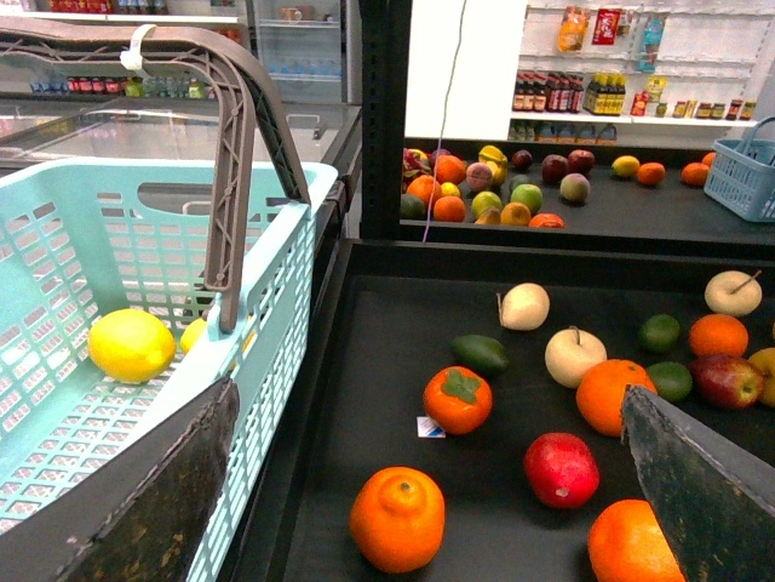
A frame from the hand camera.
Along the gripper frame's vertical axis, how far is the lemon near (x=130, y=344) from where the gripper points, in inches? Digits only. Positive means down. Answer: 7.3
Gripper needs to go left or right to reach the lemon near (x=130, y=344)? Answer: left
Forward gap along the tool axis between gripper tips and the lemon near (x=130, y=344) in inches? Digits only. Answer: 11.0
